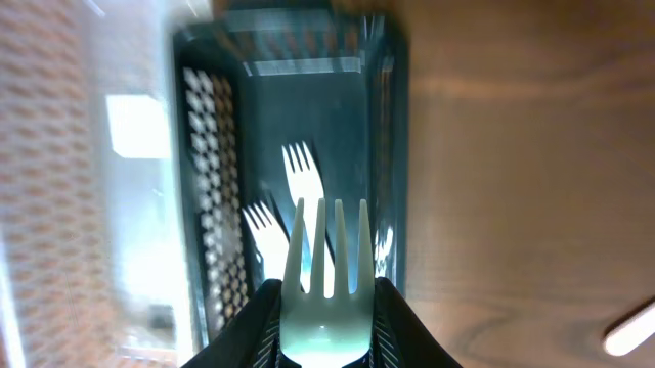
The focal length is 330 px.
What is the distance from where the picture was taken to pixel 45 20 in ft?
0.859

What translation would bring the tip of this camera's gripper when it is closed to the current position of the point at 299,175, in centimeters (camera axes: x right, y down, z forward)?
(-2.0, -4.1, 17.3)

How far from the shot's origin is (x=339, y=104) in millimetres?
255

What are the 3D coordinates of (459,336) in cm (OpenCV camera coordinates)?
(11.9, 13.7, 29.2)

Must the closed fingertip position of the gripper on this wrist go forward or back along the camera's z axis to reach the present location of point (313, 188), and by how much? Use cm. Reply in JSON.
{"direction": "forward", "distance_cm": 17.4}

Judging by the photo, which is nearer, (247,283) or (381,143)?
(381,143)

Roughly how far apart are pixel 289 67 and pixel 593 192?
257 mm

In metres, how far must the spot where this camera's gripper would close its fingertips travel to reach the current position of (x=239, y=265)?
0.189

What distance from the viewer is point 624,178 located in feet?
0.839

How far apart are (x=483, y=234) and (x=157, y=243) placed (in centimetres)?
27.9

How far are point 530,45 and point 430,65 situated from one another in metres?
0.073

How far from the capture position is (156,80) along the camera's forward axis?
0.263m

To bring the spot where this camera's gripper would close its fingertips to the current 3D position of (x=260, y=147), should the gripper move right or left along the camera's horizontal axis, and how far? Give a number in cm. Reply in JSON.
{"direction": "left", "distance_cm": 5.1}

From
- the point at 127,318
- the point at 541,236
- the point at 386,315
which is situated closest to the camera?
the point at 386,315

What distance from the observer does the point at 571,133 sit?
0.826ft

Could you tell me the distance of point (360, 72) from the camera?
0.250 metres

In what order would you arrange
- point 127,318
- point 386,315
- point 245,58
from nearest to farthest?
point 386,315
point 245,58
point 127,318

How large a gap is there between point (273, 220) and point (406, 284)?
127 mm

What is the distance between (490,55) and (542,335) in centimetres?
24.1

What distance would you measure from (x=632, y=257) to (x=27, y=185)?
1.547ft

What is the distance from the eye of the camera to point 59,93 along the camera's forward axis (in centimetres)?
27.3

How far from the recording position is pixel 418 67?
9.86 inches

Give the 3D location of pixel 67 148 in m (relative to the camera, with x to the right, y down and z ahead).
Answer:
(-0.215, -0.028, 0.274)

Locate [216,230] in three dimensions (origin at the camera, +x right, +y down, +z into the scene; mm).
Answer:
(-72, 32, 222)

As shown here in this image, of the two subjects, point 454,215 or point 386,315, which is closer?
point 386,315

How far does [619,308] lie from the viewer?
0.907ft

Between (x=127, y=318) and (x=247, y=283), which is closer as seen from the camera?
(x=247, y=283)
